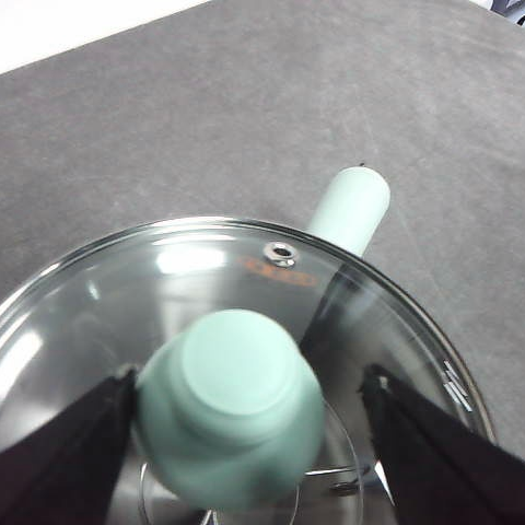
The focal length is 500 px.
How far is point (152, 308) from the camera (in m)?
0.174
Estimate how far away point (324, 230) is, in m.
0.234
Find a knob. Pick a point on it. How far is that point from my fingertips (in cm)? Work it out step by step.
Where the fingertips would meet: pixel (253, 382), depth ≈ 12.3 cm
Knob: pixel (229, 407), depth ≈ 10.6 cm
Forward = object depth − fingertip depth = 10.6 − 12.3 = -1.7 cm
Right of the fingertips ≈ -0.5 cm
Down from the fingertips ≈ 0.1 cm
Straight-line distance = √(forward² + right² + down²) = √((-1.7)² + (-0.5)² + 0.1²) = 1.8 cm
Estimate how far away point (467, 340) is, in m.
0.341
